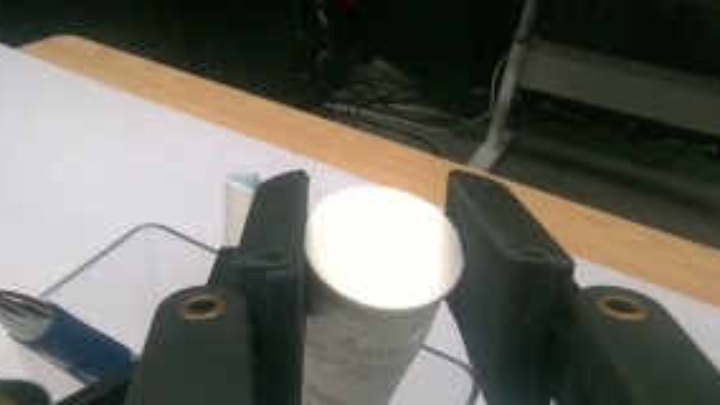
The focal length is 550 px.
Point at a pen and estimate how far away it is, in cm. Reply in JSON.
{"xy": [90, 355], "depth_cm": 14.4}
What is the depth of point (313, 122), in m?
0.527
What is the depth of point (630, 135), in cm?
195.6
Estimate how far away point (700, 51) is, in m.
1.578
